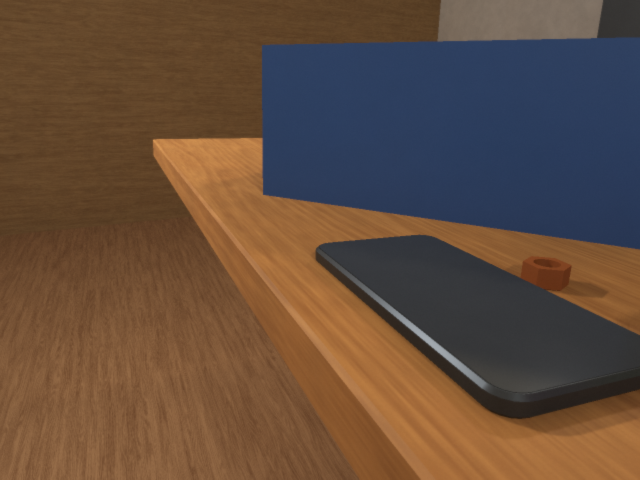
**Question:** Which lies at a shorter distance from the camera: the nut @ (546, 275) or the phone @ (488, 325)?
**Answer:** The phone

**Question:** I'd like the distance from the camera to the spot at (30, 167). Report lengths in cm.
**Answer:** 294.0 centimeters

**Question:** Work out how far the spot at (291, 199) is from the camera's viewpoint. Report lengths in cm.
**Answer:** 42.3 centimeters

